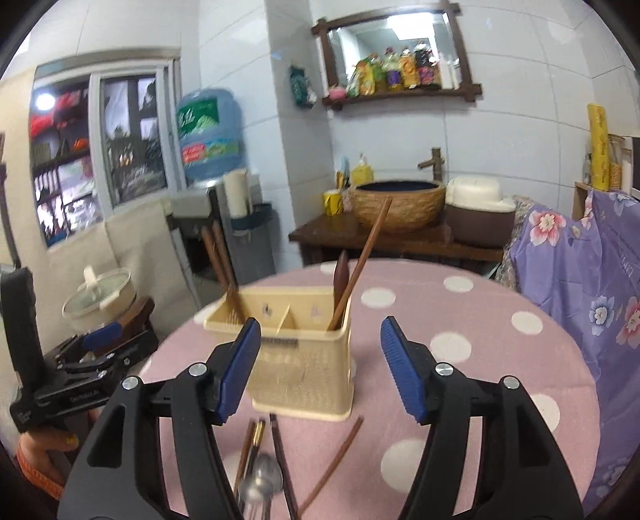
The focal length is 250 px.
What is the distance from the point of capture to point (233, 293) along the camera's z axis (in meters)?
0.268

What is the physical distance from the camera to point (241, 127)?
94.2 cm

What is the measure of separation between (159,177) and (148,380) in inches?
39.16

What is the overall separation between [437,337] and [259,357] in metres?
0.289

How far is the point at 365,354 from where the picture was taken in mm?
358

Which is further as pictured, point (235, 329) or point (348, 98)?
point (348, 98)

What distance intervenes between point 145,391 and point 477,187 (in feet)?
2.436

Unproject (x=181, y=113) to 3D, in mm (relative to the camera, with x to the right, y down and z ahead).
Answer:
(-559, -585, 746)

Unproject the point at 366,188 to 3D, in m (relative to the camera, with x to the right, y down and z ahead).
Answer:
(0.195, -0.299, 1.009)

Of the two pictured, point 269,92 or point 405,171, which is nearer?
point 269,92

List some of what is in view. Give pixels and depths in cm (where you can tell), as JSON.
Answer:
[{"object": "metal spoon", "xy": [262, 482]}, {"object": "purple floral cloth", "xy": [580, 288]}, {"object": "dark wooden spoon", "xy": [341, 276], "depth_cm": 23.5}, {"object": "cream two-compartment utensil holder", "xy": [296, 352], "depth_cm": 20.6}, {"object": "pink polka-dot table", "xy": [460, 344], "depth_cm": 33.2}, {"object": "woven basin", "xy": [398, 204], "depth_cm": 74.7}]

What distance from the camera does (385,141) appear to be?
1058 mm

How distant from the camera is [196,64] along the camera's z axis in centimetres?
88.5

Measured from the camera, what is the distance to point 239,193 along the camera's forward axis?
82.7 cm

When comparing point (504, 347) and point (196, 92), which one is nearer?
point (504, 347)

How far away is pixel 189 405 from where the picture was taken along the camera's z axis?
58 mm

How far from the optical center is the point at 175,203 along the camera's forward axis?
3.026ft

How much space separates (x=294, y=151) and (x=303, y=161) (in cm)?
7.1
